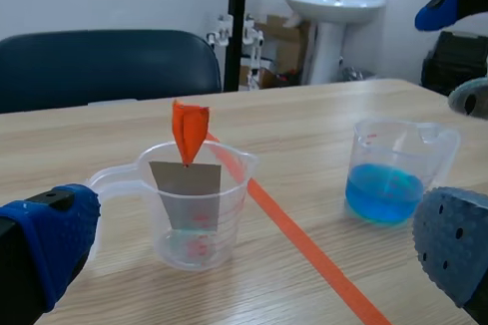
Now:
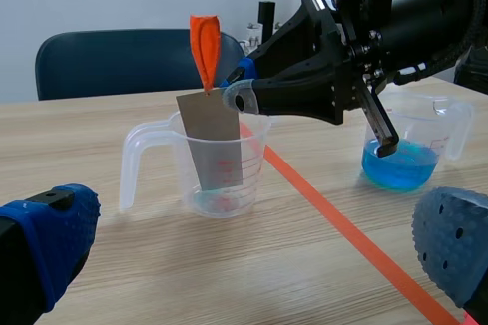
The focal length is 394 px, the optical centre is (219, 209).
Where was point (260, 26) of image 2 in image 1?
[231, 18]
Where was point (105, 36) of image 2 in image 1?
[64, 39]
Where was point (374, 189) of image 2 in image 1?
[360, 223]
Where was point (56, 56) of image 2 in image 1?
[9, 63]
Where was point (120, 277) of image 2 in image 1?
out of view
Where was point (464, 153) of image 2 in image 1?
[446, 174]
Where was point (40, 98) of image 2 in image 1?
out of view
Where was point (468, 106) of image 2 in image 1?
[455, 133]
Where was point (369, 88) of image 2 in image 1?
moved
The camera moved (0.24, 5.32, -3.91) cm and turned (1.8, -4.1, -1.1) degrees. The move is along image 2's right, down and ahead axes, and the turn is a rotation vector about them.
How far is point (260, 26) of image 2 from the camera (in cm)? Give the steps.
Same point in image 1: (231, 18)
Lens distortion: small
Without the rotation = (231, 18) rotated by (-1.8, 4.1, 1.1) degrees = (262, 33)
Shift in y = 33 - 26 = 7 px, too small to triangulate
Depth ≈ 196.8 cm
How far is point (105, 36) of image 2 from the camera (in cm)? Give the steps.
Same point in image 1: (64, 39)
Lens distortion: small
Without the rotation = (64, 39) rotated by (-1.8, 4.1, 1.1) degrees = (100, 55)
Shift in y = 55 - 36 = 19 px
Pixels from centre = 55 - 209 = -154 px
Depth = (focal length * move down - pixels from centre * move ahead) / shift = (394 * 5.32 - (-154) * (-3.91)) / 19 = (2096.08 - 602.14) / 19 = 1493.94 / 19 = 78.6 cm
